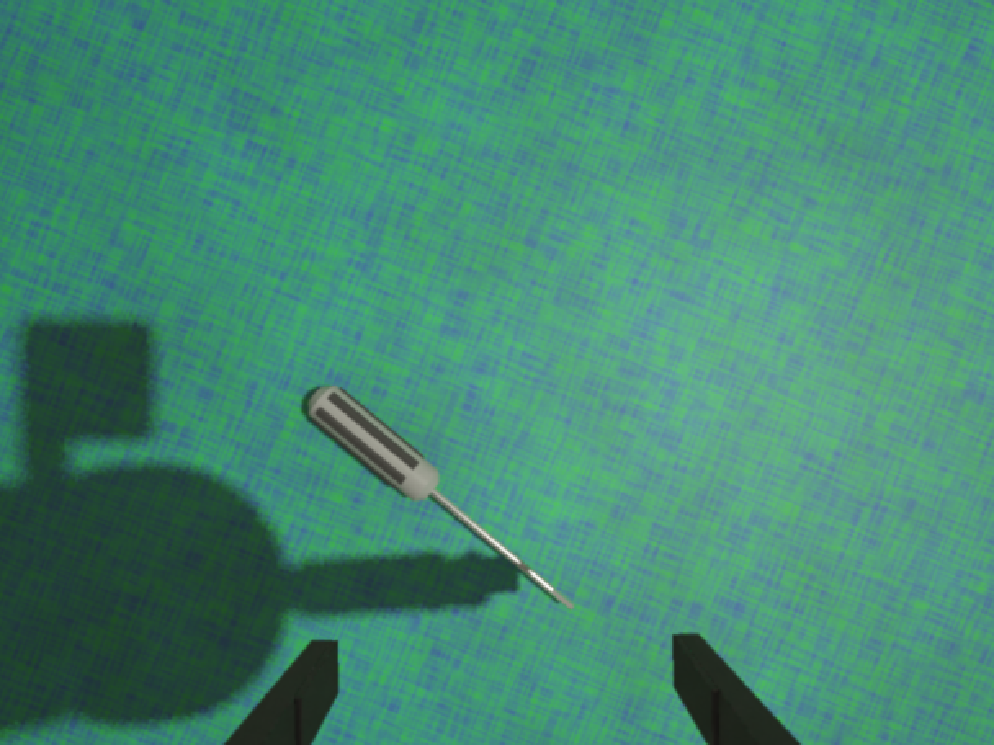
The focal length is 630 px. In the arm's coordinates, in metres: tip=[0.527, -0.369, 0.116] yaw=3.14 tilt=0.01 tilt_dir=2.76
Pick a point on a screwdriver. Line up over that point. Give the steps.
Screwdriver: at (398, 463)
Spot straight below the gripper: (501, 566)
Error right in the picture ≈ -0.036 m
Error up in the picture ≈ 0.042 m
Picture right, in the arm's axes = (cos(yaw), sin(yaw)) = (cos(3.14), sin(3.14)) = (-1.000, 0.002)
Picture up, in the arm's axes = (-sin(yaw), cos(yaw)) = (-0.002, -1.000)
Move = error right * picture right + error up * picture up = -0.036 * (-1.000, 0.002) + 0.042 * (-0.002, -1.000) = (0.036, -0.042) m
Target = tip + move = (0.527, -0.369) + (0.036, -0.042) = (0.563, -0.411) m
Distance to move = sqrt(0.036^2 + (-0.042)^2) = 0.055 m
Lined up before the move (within 0.02 m)? 0.055 >= 0.02, so no
